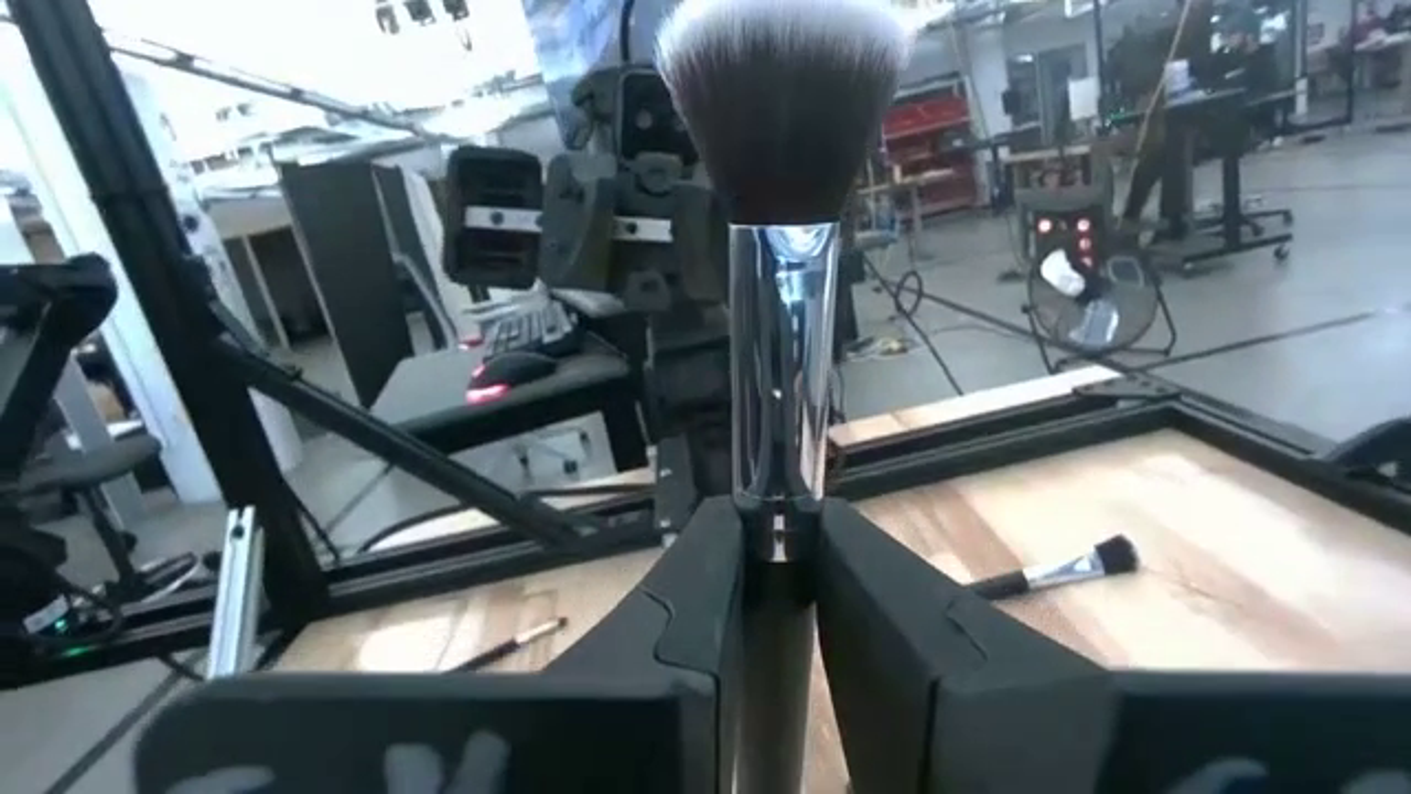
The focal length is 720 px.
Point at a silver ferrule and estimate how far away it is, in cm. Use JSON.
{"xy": [781, 254], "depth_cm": 8.7}
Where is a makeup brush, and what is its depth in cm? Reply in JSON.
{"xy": [1110, 561], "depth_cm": 41.6}
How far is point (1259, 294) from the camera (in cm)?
340.8
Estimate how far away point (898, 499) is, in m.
0.561
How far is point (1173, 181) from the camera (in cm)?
402.7
